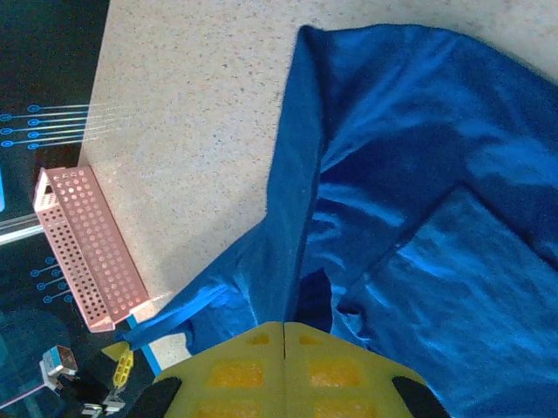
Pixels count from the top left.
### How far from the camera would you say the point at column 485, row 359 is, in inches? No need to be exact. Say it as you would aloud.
ten inches

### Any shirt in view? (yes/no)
yes

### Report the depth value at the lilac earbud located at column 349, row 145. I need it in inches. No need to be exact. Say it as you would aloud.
no lilac earbud visible

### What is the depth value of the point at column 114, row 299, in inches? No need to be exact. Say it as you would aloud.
twenty-five inches

